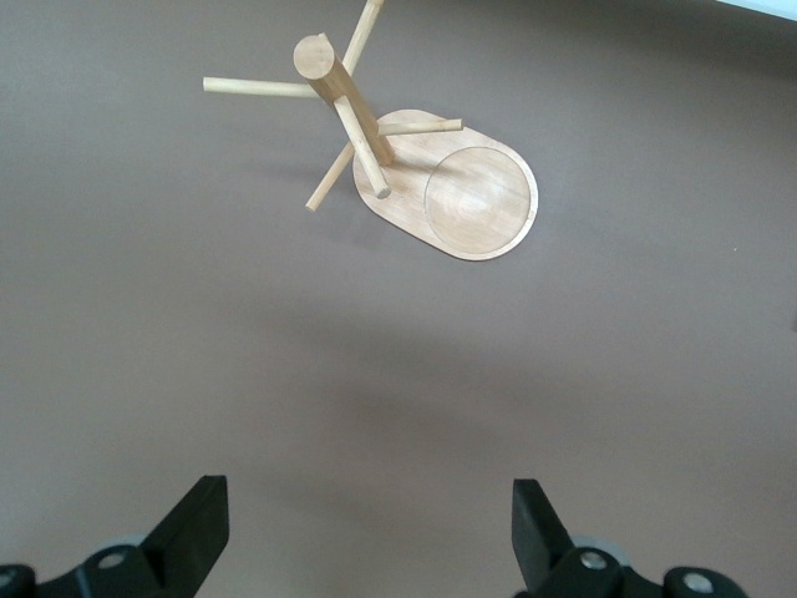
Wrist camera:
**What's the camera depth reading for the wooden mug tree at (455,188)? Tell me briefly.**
From the lens, the wooden mug tree at (455,188) is about 55.0 centimetres away.

